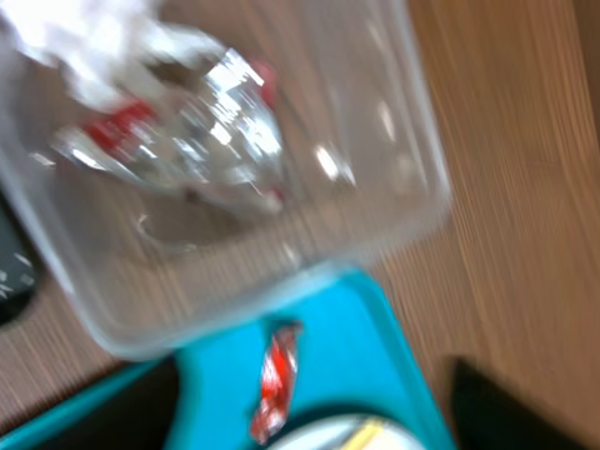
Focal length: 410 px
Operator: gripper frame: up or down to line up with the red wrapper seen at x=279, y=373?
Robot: down
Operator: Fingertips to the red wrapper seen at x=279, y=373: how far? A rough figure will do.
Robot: 8 inches
